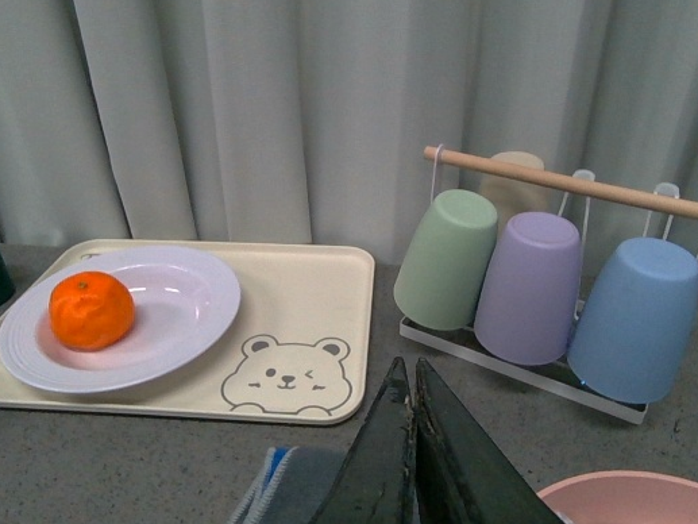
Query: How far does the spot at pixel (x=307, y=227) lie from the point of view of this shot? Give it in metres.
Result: About 0.665 metres.
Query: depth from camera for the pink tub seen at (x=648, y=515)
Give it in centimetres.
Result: I'd say 30.0 centimetres.
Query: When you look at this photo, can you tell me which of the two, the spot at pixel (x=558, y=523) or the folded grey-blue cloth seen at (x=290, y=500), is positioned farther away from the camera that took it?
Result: The folded grey-blue cloth seen at (x=290, y=500) is further.
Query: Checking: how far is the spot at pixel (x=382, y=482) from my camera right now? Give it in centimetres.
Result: It's about 6.8 centimetres away.
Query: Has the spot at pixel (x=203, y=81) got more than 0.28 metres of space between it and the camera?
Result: Yep.
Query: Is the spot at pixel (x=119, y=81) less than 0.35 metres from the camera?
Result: Nope.
